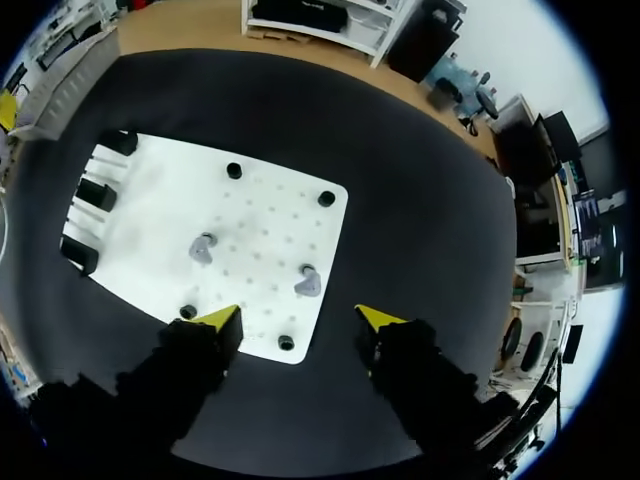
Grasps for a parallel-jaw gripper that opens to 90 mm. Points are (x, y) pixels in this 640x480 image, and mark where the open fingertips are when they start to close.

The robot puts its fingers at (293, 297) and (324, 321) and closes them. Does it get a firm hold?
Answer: No

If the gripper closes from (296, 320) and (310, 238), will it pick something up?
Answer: Yes

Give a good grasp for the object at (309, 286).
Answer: [[277, 273], [327, 280]]

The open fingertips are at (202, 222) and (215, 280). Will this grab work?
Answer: Yes

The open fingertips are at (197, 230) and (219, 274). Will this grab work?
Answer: Yes

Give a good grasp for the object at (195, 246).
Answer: [[185, 253], [228, 245]]

